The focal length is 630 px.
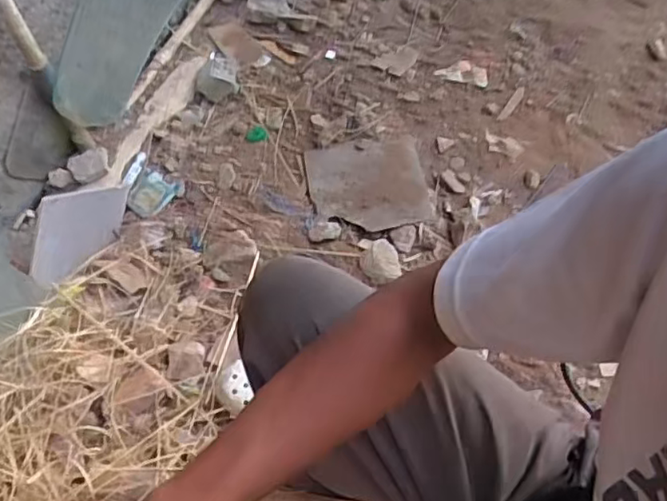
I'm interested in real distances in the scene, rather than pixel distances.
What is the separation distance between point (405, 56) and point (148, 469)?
3.207 feet

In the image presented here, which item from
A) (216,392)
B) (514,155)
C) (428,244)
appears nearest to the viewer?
(216,392)

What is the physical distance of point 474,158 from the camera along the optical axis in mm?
1209

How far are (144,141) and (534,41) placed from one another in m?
0.899

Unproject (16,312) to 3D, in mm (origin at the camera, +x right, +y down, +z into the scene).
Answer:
(-469, 92, 935)

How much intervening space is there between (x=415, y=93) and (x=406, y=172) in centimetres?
22.7

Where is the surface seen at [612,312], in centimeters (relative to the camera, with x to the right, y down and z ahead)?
(15.1, 3.4, 33.9)

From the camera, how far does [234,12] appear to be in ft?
4.709

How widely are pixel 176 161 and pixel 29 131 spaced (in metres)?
0.250

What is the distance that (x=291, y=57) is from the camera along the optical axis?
4.496 ft

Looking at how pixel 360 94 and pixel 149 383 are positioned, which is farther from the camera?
pixel 360 94

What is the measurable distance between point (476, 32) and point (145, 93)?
75.3 cm

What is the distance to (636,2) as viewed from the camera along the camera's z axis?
4.981 feet

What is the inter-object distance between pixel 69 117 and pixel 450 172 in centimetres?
69.9

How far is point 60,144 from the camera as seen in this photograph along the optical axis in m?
1.148

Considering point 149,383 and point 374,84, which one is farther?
point 374,84

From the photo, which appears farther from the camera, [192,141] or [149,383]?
[192,141]

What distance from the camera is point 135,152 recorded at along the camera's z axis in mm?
1204

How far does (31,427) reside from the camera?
874 mm

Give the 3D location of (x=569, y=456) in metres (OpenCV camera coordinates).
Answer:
(0.206, 0.180, 0.546)

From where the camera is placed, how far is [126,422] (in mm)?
915

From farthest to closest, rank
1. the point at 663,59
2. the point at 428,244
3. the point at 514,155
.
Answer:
the point at 663,59
the point at 514,155
the point at 428,244

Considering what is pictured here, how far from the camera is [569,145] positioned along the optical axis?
4.073ft
